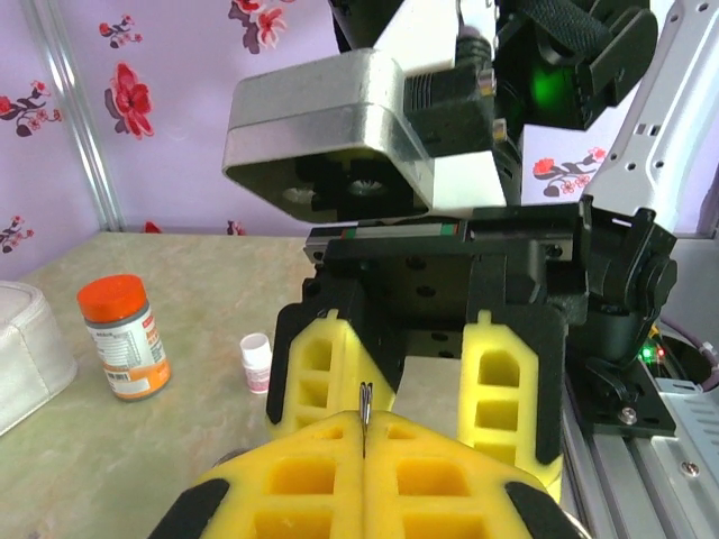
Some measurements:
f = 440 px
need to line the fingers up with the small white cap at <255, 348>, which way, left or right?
Left.
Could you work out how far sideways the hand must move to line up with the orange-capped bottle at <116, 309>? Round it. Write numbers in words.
Left: twenty-one centimetres.
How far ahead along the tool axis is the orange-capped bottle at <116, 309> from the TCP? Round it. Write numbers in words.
Twenty-three centimetres.
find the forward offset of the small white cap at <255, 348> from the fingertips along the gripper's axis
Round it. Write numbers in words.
Twenty-four centimetres.
